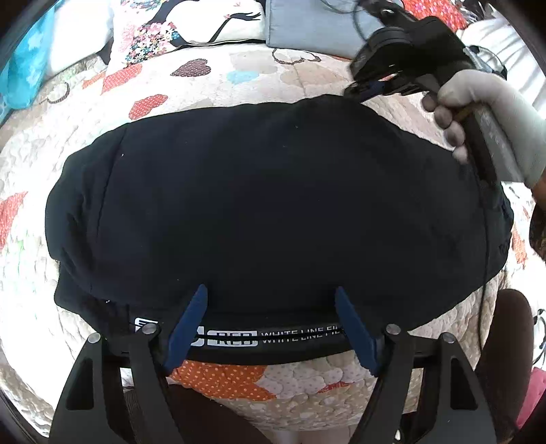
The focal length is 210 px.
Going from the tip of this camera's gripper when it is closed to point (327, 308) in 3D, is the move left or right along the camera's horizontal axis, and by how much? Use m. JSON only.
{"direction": "right", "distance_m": 0.033}

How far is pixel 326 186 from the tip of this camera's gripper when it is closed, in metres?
0.075

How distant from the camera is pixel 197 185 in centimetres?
12.3

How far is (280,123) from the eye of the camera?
0.154 meters

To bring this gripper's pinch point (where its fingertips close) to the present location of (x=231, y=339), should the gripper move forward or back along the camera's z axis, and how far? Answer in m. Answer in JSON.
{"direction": "back", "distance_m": 0.025}

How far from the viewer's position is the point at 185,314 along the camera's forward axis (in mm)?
80

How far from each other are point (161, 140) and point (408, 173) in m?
0.213

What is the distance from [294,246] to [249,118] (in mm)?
108

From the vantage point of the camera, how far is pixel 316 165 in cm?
14.3

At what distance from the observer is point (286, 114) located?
160 millimetres

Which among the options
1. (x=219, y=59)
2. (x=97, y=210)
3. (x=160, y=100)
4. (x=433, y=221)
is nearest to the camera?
(x=97, y=210)

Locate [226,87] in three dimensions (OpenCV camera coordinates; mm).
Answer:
(-63, -194, 236)

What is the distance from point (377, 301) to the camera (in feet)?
0.389

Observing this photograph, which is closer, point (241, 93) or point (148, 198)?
point (148, 198)

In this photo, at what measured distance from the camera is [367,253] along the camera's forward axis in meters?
0.127

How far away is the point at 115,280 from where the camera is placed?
0.324 feet

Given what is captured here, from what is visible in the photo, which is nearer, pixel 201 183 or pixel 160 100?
pixel 201 183

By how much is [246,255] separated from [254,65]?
1.094ft

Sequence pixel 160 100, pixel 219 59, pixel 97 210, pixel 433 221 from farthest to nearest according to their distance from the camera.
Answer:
pixel 219 59 → pixel 160 100 → pixel 433 221 → pixel 97 210

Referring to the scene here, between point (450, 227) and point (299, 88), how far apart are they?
0.251 meters

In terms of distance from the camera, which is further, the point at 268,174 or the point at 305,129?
the point at 305,129

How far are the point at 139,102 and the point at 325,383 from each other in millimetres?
380

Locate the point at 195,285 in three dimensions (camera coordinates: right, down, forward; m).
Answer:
(-0.042, 0.031, 0.108)

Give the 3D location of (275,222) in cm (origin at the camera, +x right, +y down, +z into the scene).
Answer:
(0.2, -0.4, 12.5)

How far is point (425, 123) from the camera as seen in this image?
263mm

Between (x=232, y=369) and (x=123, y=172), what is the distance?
0.152 metres

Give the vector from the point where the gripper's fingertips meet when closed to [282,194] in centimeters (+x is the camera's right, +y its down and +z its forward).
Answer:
(0.7, -5.7, 0.0)
